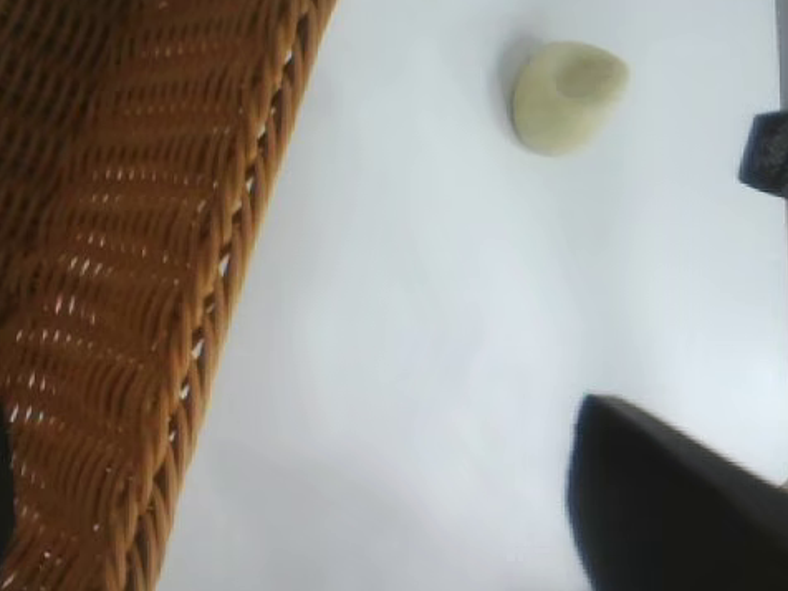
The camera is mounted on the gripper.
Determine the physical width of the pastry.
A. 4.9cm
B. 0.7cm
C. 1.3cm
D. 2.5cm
A. 4.9cm
